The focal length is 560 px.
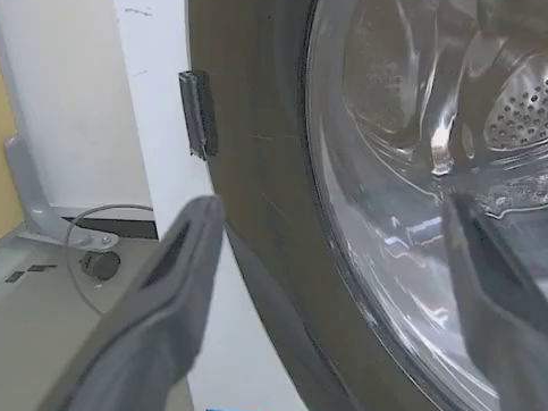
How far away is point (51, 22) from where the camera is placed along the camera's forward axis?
1.010 m

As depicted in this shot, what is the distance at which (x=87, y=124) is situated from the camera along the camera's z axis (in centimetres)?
109.8

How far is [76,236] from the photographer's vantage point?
1143 millimetres

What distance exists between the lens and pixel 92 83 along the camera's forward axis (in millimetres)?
1051

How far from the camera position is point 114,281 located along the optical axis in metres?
1.081

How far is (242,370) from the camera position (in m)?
0.544

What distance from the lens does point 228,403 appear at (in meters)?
0.574

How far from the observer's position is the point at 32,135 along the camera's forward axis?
1.134 meters
